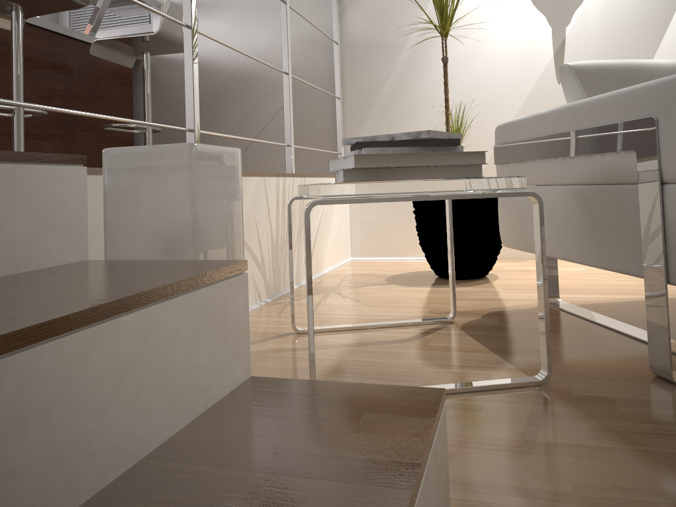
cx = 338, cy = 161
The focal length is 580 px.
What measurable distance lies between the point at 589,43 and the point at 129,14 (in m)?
2.59

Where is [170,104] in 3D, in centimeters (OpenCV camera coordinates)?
(-99, -33, 343)

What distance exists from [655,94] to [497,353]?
651 mm

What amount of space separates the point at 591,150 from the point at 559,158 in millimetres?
148

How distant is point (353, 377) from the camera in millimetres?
1184

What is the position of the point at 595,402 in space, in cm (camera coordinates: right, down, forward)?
(45, 42, 101)

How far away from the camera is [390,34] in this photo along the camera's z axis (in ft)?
10.1

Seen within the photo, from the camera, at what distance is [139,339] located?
1.75ft

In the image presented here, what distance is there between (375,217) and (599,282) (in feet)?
3.97

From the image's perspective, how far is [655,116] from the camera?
1.10 metres

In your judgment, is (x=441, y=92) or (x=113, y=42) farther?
(x=441, y=92)

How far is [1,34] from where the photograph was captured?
254 cm

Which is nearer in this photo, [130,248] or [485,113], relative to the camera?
[130,248]

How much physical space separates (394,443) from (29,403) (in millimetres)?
316

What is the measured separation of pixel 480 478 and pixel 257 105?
2693 millimetres

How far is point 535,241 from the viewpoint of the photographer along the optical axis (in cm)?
113

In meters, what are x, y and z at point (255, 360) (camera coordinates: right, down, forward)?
(-0.19, 0.46, 1.33)

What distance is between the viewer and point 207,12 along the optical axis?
338 centimetres

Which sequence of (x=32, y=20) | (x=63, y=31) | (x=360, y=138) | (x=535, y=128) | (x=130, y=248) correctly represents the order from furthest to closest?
(x=63, y=31), (x=32, y=20), (x=535, y=128), (x=360, y=138), (x=130, y=248)

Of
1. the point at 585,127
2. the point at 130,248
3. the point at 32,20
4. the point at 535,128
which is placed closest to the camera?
the point at 130,248

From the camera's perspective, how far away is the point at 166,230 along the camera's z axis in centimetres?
100

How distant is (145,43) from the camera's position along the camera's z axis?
2.82 metres

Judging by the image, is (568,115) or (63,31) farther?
(63,31)
